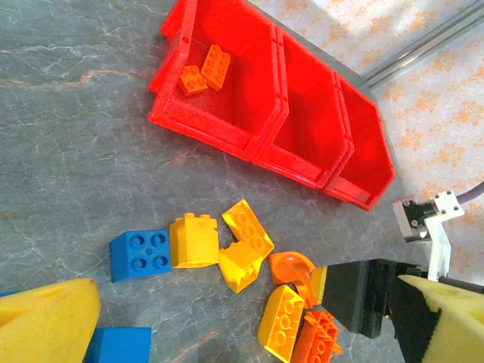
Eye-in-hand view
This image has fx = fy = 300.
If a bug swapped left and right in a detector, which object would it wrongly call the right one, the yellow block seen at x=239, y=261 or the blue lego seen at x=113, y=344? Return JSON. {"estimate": "the blue lego"}
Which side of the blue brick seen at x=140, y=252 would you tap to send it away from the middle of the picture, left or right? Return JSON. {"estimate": "right"}
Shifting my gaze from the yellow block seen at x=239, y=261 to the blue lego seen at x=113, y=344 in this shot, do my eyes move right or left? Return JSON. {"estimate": "left"}
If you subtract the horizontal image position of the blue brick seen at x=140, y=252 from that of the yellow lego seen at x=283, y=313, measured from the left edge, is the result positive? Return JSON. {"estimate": "yes"}
